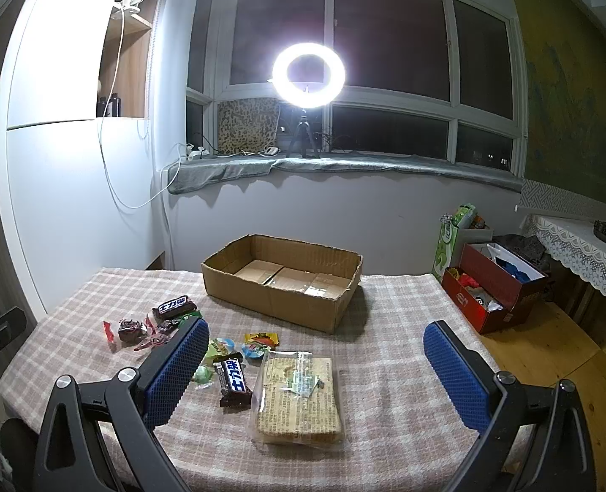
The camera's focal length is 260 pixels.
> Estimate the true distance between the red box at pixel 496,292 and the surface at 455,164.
Roughly 1113 millimetres
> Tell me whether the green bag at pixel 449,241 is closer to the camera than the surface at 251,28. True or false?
True
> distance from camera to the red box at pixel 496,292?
Roughly 663 millimetres
